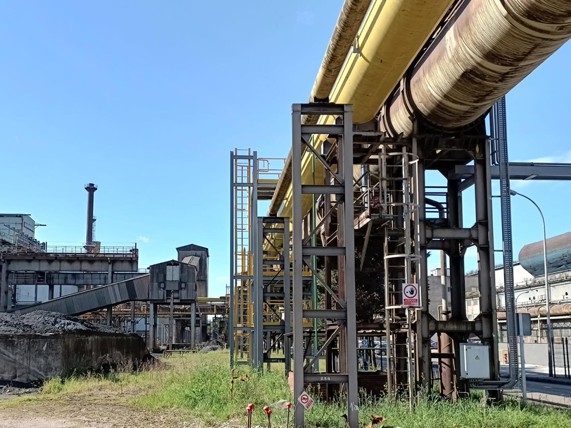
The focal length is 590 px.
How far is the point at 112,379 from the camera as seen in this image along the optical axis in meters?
20.9

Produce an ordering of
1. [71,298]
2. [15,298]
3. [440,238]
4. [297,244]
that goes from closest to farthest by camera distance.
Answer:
[297,244] < [440,238] < [71,298] < [15,298]

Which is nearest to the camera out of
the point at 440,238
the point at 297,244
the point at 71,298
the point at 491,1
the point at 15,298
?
the point at 491,1

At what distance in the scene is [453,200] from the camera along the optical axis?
14172mm

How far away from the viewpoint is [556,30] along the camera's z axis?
313 inches

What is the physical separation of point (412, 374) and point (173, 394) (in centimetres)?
603

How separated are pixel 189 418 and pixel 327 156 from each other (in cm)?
628

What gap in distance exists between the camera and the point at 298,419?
939cm

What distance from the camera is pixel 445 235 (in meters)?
12.4

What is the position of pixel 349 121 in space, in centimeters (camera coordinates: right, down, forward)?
(107, -156, 1010)

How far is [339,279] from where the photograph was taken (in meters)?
11.1

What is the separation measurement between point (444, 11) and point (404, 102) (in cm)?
371

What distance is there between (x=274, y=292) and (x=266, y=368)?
14.4 ft

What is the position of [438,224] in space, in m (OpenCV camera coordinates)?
(3.66, 0.26, 14.52)

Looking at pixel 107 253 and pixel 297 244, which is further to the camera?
pixel 107 253

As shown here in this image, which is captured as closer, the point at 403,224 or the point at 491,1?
the point at 491,1

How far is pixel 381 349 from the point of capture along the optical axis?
529 inches

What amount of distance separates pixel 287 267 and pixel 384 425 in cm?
488

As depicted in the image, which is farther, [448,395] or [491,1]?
[448,395]

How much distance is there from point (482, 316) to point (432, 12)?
654cm

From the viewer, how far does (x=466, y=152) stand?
13.0 meters

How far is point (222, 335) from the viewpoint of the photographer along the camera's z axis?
193 ft

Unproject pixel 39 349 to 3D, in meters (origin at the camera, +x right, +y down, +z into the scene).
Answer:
(-8.93, 4.92, 21.13)
